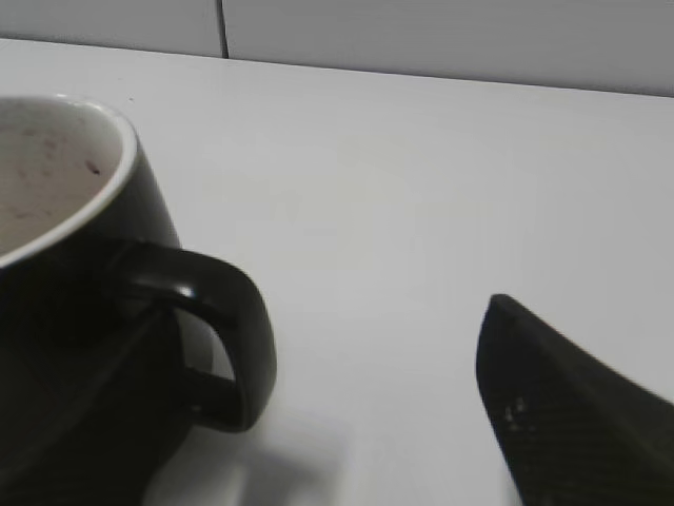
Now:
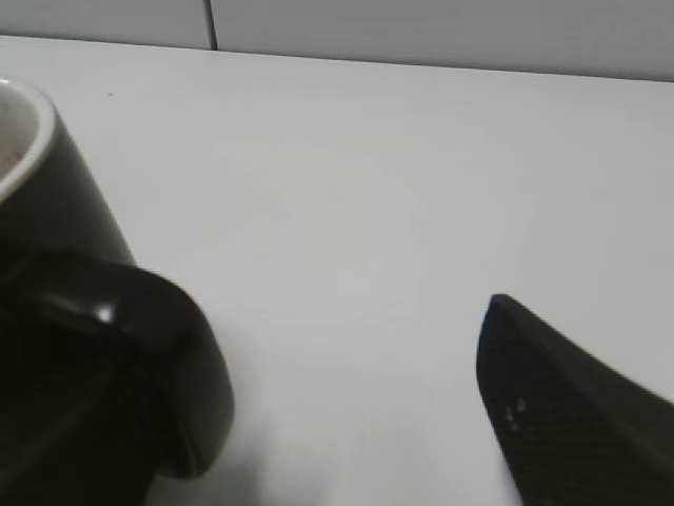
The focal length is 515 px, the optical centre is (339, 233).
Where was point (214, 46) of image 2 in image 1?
[225, 54]
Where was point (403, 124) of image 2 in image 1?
[404, 132]
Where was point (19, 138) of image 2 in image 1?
[95, 149]
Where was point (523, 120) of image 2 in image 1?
[513, 130]
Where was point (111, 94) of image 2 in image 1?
[131, 99]
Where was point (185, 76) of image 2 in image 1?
[200, 83]
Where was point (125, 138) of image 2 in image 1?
[148, 141]
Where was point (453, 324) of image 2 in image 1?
[450, 311]
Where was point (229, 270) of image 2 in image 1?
[251, 263]
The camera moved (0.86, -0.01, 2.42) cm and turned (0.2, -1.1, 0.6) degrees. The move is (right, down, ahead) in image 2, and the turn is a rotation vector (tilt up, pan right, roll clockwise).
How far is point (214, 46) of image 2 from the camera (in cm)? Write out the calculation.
Same point in image 1: (225, 54)
Lens distortion: small
With the camera's turn undone = (225, 54) rotated by (-0.2, 1.1, -0.6) degrees = (234, 58)
Parallax in x = 234 - 214 = 20 px
Pixels from centre = 234 - 339 = -105 px
Depth = (focal length * move right - pixels from centre * move ahead) / parallax = (515 * 0.86 - (-105) * 2.42) / 20 = (442.9 - (-254.1)) / 20 = 697 / 20 = 34.9 cm
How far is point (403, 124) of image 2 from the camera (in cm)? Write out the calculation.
Same point in image 1: (404, 132)
Lens distortion: small
With the camera's turn undone = (404, 132) rotated by (-0.2, 1.1, -0.6) degrees = (413, 133)
Parallax in x = 413 - 403 = 10 px
Pixels from centre = 413 - 339 = 74 px
Depth = (focal length * move right - pixels from centre * move ahead) / parallax = (515 * 0.86 - 74 * 2.42) / 10 = (442.9 - 179.08) / 10 = 263.82 / 10 = 26.4 cm
